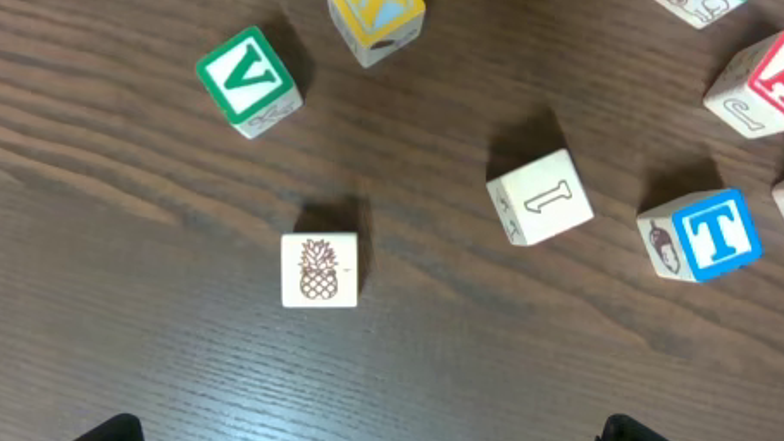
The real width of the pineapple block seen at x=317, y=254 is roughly 0.030 metres.
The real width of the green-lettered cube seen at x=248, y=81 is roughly 0.030 metres.
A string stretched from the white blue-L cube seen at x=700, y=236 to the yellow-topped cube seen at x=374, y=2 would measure 0.161 metres.
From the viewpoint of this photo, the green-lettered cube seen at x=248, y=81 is 0.222 metres away.
